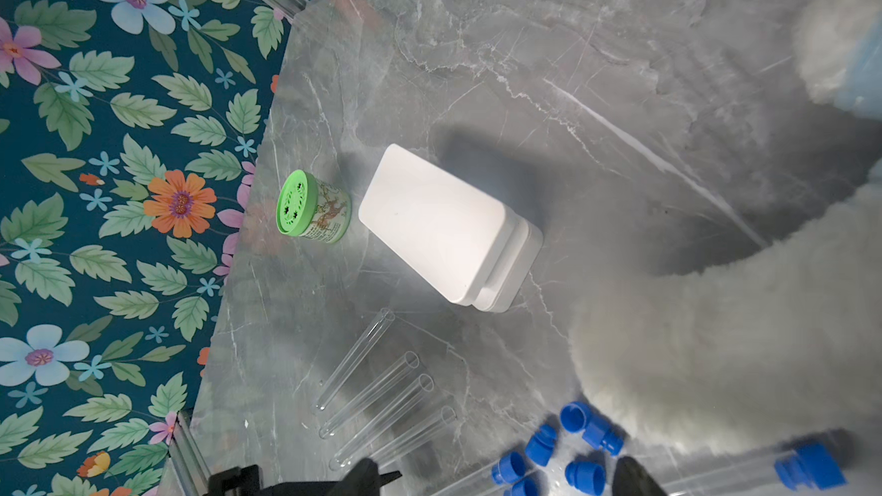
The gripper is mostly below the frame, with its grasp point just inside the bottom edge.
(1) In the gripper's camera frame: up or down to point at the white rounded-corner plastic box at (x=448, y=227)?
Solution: Up.
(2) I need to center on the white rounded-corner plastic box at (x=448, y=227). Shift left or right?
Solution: Left.
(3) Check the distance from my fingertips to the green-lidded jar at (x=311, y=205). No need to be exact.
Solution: Approx. 34 centimetres.
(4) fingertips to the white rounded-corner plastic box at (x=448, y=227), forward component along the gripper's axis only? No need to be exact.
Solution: Approx. 15 centimetres.
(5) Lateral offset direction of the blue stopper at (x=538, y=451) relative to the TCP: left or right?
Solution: Right.
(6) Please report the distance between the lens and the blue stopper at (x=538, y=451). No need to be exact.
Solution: Approx. 21 centimetres.
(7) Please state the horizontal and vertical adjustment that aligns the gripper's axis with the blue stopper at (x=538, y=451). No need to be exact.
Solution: Right by 3 centimetres, then down by 9 centimetres.
